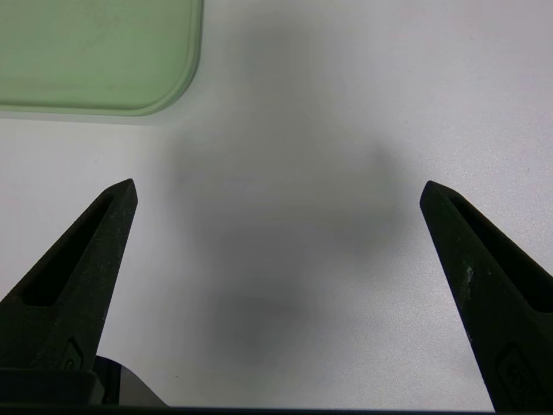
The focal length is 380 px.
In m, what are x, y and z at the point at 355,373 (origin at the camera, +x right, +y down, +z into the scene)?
(0.039, 0.082, 0.188)

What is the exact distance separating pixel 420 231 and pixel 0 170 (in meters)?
0.248

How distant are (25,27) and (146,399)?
23.4 cm

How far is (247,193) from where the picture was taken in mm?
192

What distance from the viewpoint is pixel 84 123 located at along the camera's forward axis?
20.8cm

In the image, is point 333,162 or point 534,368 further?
point 333,162

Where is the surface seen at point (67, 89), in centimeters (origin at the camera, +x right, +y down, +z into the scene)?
(-12.2, -6.9, 20.7)

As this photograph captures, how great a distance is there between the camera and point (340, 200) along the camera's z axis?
184mm

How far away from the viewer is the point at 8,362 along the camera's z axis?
2.22 inches

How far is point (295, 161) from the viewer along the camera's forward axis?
0.187 metres

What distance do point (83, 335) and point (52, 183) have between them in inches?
6.84

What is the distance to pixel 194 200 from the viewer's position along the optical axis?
7.81 inches

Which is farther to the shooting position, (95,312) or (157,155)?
(157,155)

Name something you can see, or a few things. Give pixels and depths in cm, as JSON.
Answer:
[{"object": "bare white table", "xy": [391, 86], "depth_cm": 17.6}]

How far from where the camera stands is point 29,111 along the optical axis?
212 millimetres

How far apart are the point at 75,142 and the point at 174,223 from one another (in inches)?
3.10

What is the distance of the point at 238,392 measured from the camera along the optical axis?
0.201m

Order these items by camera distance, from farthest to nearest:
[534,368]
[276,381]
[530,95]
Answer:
[276,381]
[530,95]
[534,368]
